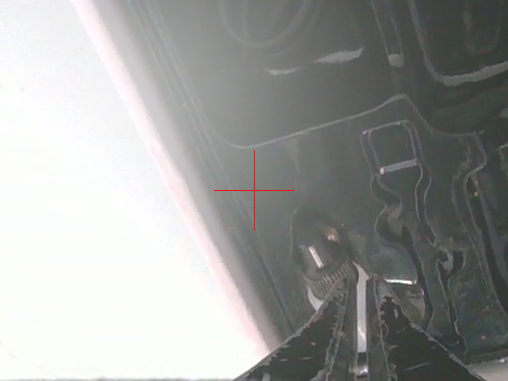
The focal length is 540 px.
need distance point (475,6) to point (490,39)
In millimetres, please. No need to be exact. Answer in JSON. {"estimate_mm": 11}
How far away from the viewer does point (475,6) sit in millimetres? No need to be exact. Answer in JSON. {"estimate_mm": 158}
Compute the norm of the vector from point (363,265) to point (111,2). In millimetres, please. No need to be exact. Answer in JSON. {"estimate_mm": 100}
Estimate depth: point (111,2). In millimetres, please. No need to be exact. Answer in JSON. {"estimate_mm": 146}
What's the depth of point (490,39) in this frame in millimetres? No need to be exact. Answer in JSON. {"estimate_mm": 160}
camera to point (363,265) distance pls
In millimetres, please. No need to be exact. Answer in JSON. {"estimate_mm": 167}
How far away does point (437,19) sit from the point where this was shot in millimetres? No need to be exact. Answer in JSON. {"estimate_mm": 162}
